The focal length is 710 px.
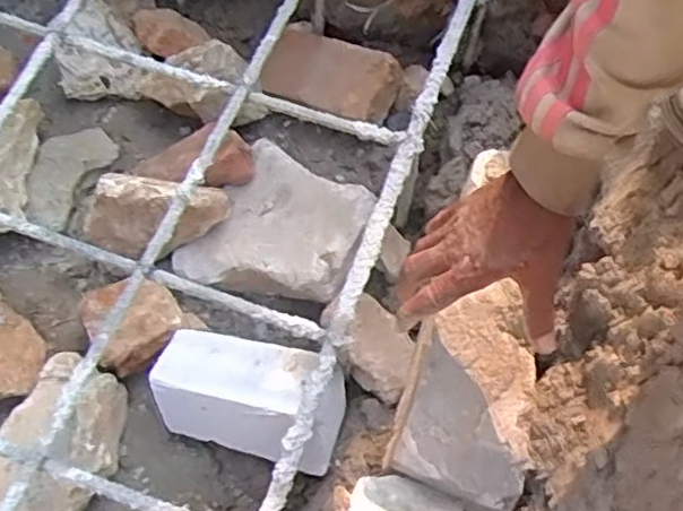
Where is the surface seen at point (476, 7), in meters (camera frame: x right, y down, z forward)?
(0.169, -0.311, 0.890)

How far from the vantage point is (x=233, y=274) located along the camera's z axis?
0.884 metres

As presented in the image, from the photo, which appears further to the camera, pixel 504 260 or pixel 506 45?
pixel 506 45

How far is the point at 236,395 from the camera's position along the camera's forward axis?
0.754 metres

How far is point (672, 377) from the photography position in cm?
56.9

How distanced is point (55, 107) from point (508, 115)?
0.629 meters

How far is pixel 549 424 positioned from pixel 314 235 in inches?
13.84

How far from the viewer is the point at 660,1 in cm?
39.5

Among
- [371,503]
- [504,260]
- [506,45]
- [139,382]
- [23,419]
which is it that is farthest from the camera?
[506,45]

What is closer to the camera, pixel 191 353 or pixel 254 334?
pixel 191 353

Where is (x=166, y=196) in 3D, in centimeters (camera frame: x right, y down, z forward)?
(-20.6, -7.0, 84.0)

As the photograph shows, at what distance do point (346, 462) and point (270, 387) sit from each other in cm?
13.3

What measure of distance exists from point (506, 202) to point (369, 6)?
55.6cm

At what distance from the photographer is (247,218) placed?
885 mm

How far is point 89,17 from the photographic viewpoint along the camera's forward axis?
0.979 m

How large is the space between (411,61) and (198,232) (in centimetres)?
41.1

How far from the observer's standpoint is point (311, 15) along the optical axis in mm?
1028

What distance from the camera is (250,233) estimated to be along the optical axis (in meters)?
0.872

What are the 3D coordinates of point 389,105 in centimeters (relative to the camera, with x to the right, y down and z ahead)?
(6.5, -20.1, 95.5)

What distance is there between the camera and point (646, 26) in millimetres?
407

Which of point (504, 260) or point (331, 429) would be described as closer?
point (504, 260)

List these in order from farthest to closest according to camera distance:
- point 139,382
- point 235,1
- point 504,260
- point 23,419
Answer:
point 235,1, point 139,382, point 23,419, point 504,260

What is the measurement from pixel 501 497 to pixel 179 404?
0.378 metres
